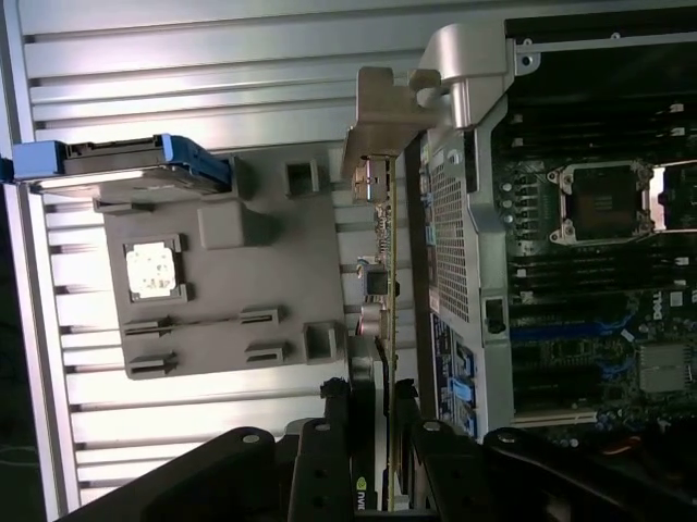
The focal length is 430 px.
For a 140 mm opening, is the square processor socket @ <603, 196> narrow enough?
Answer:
Yes.
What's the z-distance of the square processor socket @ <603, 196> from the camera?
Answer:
About 39.0 cm from the camera.
